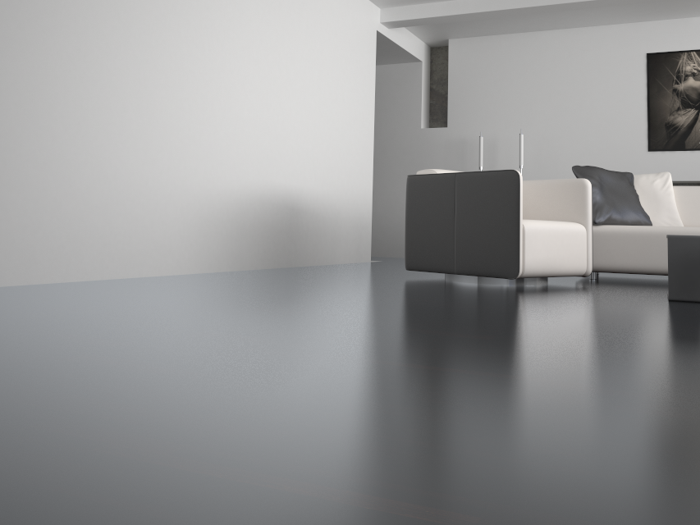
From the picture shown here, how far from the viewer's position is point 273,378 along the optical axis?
1.43 m

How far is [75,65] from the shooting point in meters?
3.42

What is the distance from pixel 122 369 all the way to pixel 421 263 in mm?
3246

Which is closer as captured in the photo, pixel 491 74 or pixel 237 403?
pixel 237 403

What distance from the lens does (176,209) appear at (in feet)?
13.9

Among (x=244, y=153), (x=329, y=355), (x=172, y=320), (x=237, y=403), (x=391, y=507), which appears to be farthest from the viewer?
(x=244, y=153)

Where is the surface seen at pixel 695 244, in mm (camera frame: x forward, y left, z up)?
(3495, -1643, 88)

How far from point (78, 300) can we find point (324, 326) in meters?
1.06

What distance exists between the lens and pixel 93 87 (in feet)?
11.6

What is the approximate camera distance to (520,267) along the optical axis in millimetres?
4044

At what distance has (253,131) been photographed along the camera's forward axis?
4.93m

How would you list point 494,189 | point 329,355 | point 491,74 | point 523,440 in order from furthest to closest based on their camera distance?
1. point 491,74
2. point 494,189
3. point 329,355
4. point 523,440

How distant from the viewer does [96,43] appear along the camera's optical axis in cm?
354

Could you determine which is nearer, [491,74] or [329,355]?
[329,355]

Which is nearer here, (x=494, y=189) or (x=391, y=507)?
(x=391, y=507)

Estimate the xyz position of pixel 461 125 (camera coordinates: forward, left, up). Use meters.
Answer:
(7.97, -1.25, 1.53)

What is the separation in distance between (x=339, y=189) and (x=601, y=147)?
9.72ft

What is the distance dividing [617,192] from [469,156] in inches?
110

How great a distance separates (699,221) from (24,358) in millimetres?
5026

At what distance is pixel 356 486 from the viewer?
2.82ft

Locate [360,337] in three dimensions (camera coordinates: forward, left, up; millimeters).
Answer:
(2013, -28, -200)

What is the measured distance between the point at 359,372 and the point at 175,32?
3.19 meters

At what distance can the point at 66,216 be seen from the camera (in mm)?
3462
